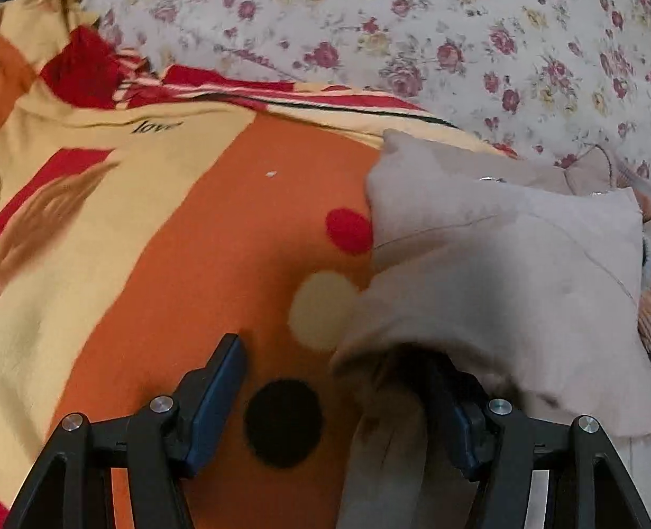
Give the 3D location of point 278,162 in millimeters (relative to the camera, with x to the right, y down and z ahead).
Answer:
(-31, -66, 204)

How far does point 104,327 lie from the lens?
114mm

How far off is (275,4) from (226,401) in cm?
32.1

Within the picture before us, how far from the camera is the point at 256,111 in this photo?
0.248 meters

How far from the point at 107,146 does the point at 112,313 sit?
0.171 metres

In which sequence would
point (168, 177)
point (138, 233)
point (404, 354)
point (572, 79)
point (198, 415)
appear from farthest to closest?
1. point (572, 79)
2. point (168, 177)
3. point (138, 233)
4. point (404, 354)
5. point (198, 415)

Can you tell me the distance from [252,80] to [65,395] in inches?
11.51

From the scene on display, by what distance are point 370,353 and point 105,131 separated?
28.7 centimetres

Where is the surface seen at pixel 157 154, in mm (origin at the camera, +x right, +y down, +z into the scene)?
(-113, -74, 190)

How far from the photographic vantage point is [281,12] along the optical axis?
0.775 ft

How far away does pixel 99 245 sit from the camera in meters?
0.134

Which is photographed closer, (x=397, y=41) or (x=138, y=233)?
(x=138, y=233)

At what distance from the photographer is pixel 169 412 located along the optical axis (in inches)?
2.76

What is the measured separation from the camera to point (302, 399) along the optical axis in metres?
0.112

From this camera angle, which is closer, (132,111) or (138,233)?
(138,233)

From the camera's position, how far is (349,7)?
0.227 m

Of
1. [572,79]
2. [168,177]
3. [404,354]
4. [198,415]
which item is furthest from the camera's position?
[572,79]

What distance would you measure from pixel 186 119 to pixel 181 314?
0.182 metres

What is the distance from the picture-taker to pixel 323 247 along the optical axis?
161 millimetres

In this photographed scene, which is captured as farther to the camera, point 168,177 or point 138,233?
point 168,177

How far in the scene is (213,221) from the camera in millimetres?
160

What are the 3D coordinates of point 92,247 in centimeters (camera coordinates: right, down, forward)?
(-11.6, -0.9, 13.2)

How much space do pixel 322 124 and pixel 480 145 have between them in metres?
0.142
